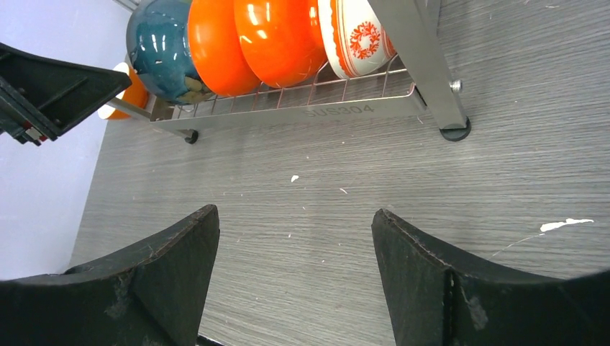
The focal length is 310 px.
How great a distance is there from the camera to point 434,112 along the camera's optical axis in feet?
0.765

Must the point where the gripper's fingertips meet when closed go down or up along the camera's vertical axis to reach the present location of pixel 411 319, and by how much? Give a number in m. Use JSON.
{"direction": "down", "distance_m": 0.027}

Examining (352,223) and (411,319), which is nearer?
(411,319)

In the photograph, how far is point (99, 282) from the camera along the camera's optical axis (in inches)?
2.42

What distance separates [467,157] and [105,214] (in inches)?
25.14

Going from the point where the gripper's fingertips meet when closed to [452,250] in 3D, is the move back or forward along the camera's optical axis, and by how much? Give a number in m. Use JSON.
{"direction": "back", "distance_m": 0.058}

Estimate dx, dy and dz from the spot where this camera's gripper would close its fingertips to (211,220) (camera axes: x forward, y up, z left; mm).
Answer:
(-12, -1, 37)

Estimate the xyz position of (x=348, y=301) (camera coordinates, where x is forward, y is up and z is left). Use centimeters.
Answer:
(27.4, -11.0, -4.2)

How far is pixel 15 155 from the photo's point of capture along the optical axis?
2.130ft

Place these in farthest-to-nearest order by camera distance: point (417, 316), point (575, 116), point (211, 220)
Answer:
point (575, 116) > point (211, 220) > point (417, 316)

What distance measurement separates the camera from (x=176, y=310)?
0.098 m

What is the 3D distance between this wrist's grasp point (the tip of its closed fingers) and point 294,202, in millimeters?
188

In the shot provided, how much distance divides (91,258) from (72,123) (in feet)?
1.469

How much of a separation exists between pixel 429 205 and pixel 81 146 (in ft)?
2.668

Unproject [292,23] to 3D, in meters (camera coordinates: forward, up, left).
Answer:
(0.248, 0.123, 0.007)

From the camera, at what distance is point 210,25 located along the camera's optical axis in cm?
27.8

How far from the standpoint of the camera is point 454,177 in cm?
24.7

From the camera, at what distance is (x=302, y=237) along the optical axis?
320 mm

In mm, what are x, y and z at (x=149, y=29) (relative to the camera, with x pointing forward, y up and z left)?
(315, 150, 156)

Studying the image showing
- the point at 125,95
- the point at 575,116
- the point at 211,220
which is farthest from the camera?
the point at 125,95

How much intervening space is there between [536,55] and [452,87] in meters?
0.099

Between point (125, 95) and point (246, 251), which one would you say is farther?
point (125, 95)

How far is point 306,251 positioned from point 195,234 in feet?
0.685

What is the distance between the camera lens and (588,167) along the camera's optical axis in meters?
0.200

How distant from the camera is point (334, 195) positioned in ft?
1.014

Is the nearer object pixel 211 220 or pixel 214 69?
pixel 211 220

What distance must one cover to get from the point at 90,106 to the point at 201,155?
0.637ft
